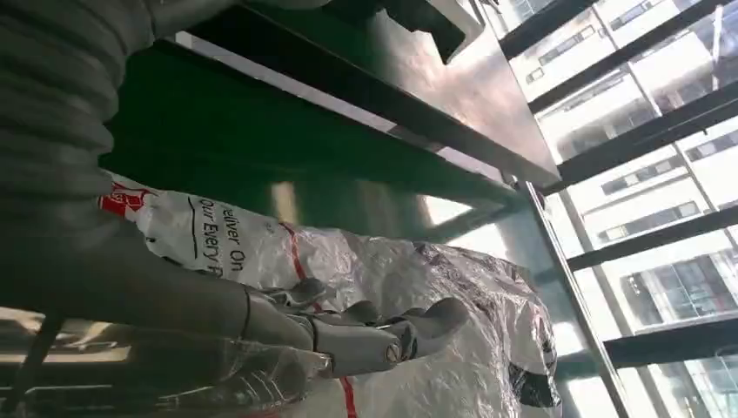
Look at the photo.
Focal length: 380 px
Tell me the distance between the camera and the point at <374, 19>. Tell me briefly. -> Looks like 32.7 centimetres.
Estimate how far from the lens the point at <266, 60> is. Tell me briefly. -> It's 23.7 centimetres away.
how about the point at <433, 63>, is it farther than 19 centimetres from the camera -> yes
How far is the point at <433, 63> to the point at <266, 60>? Tell me briefly. -> Looks like 21.7 centimetres.
